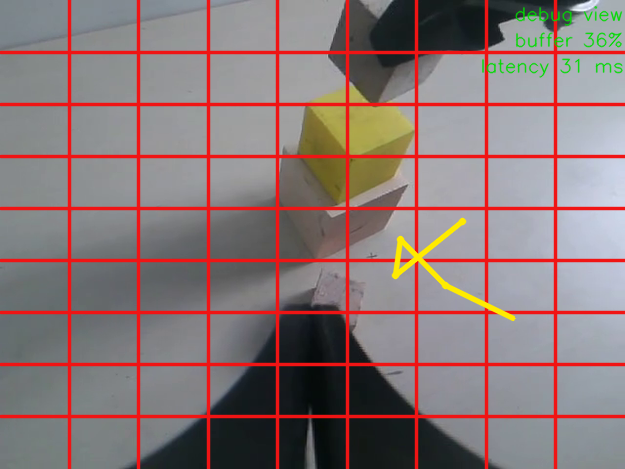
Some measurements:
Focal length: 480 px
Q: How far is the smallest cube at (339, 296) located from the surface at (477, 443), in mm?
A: 156 millimeters
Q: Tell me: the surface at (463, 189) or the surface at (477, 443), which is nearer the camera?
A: the surface at (477, 443)
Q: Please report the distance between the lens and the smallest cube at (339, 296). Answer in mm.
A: 384 millimeters
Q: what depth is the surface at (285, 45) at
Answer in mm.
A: 590 millimeters
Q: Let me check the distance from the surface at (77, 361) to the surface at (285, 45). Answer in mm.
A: 413 millimeters
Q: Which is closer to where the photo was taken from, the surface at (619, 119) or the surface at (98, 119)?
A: the surface at (98, 119)
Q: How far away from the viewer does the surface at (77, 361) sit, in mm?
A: 374 millimeters
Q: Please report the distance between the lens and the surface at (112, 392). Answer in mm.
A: 366 millimeters
